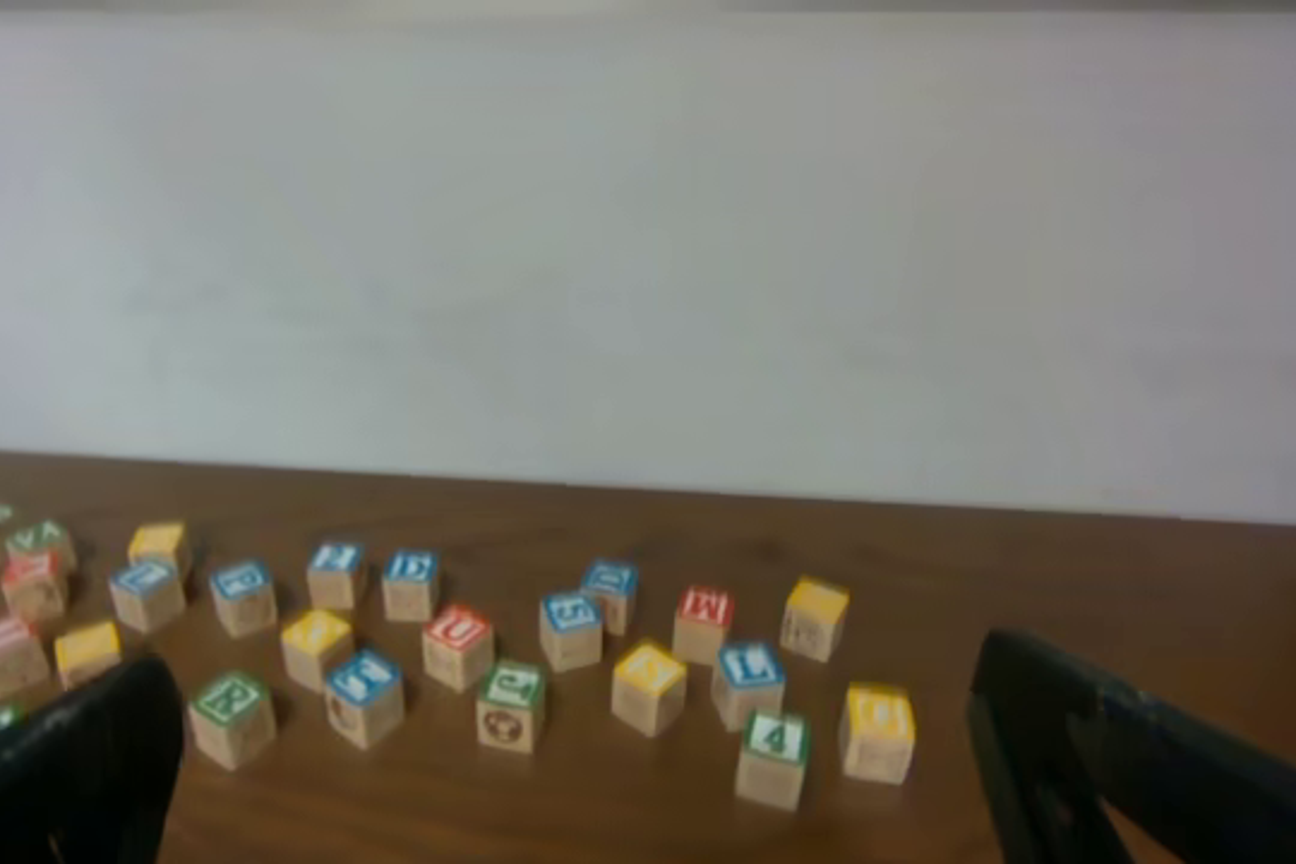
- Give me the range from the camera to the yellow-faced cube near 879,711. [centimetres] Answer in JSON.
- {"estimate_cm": 39.5}
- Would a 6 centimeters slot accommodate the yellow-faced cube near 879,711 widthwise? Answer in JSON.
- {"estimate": true}
